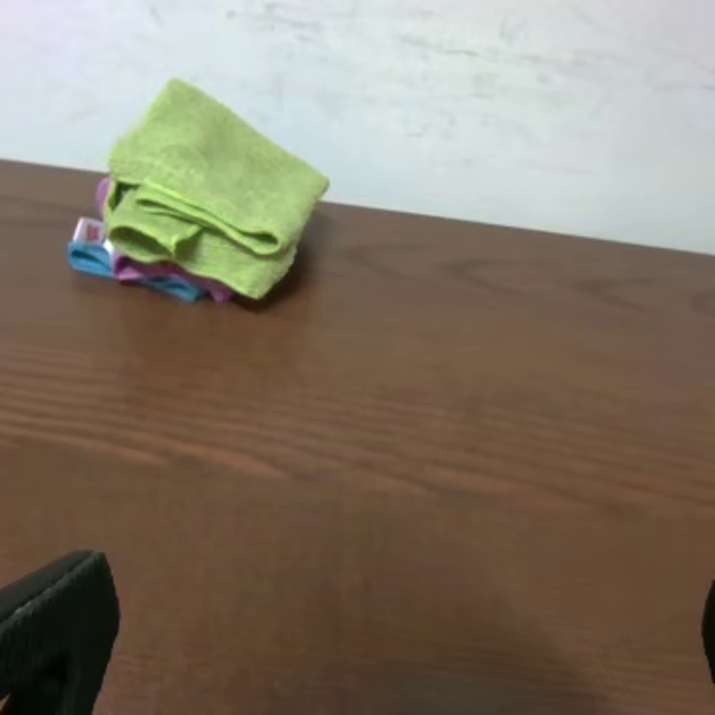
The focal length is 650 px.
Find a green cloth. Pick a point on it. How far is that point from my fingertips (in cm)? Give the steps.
Where the fingertips would meet: at (399, 586), depth ~ 9.5 cm
Green cloth: at (213, 197), depth ~ 40.6 cm
Forward = object depth - fingertip depth = 40.6 - 9.5 = 31.1 cm
Right of the fingertips ~ -12.0 cm
Down from the fingertips ~ -13.5 cm
Distance = sqrt(forward**2 + right**2 + down**2) = sqrt(31.1**2 + (-12.0)**2 + (-13.5)**2) = 36.0 cm
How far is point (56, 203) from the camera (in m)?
0.533
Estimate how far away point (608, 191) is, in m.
0.615
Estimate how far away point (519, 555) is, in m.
0.303
